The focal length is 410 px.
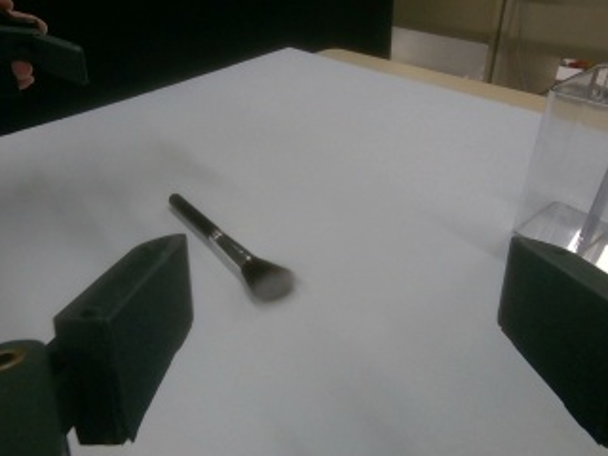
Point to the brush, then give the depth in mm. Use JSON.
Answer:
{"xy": [232, 249], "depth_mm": 283}

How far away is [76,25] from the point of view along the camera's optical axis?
2.736 feet

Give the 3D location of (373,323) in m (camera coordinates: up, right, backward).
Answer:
(-0.055, 0.040, -0.235)

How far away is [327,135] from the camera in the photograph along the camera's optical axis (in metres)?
0.42

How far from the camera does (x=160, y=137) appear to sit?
18.05 inches

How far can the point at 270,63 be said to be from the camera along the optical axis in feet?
2.05

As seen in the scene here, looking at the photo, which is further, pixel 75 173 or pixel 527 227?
pixel 75 173

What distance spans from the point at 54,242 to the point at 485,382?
1.046 feet

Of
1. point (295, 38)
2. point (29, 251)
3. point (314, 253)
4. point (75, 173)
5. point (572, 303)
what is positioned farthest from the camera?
point (295, 38)

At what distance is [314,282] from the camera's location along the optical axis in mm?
265

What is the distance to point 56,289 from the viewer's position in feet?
0.93

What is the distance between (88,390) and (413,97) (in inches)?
18.96

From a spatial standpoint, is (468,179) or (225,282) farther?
(468,179)

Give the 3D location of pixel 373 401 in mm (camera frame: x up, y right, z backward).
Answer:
(-84, 34, -199)

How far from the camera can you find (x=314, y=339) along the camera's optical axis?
0.758ft

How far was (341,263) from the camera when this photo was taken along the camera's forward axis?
0.28 metres

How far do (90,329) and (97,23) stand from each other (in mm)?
991

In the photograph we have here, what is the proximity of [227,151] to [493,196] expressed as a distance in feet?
0.83
